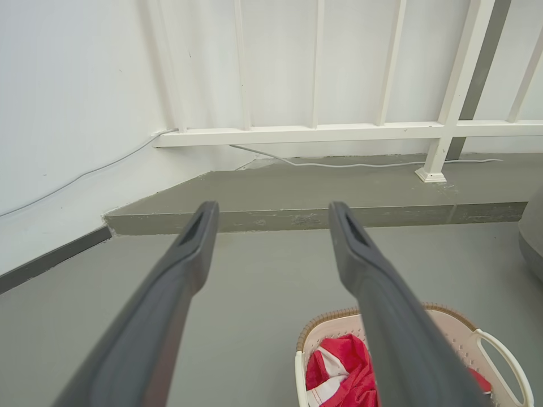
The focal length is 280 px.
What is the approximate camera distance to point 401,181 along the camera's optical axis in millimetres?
897

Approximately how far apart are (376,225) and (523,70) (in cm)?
74.2

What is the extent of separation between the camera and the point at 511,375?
490 mm

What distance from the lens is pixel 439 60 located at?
0.914 metres

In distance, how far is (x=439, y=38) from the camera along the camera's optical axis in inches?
34.30

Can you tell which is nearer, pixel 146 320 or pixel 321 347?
pixel 146 320

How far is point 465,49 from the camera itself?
2.267 ft

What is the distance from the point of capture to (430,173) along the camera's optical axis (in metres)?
0.885

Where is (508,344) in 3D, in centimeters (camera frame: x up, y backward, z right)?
(-27.4, -53.0, 45.8)

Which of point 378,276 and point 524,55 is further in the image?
point 524,55

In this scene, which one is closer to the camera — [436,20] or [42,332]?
[42,332]

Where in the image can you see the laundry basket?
(493, 350)

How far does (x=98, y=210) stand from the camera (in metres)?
0.761

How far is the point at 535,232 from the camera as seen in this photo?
23.30 inches

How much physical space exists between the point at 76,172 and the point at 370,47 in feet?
3.127

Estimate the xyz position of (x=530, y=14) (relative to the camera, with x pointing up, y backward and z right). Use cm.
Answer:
(57.7, -78.9, 79.2)

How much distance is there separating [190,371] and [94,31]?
29.26 inches

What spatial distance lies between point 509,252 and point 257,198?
0.695 meters
